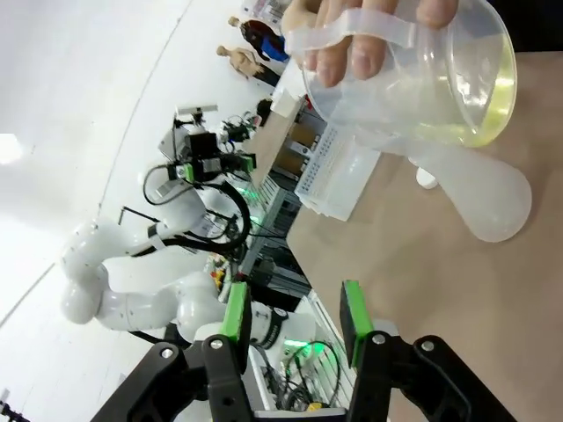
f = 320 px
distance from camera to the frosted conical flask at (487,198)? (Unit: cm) Along the camera's viewing axis, the frosted conical flask at (487,198) is 29.5 centimetres out.
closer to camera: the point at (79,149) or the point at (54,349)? For the point at (79,149) versus the point at (54,349), closer to the camera is the point at (54,349).
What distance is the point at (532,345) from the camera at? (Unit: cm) The distance from the camera to the point at (532,345) is 24.1 centimetres.
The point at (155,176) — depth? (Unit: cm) The range from the camera to the point at (155,176) is 59.7 centimetres.
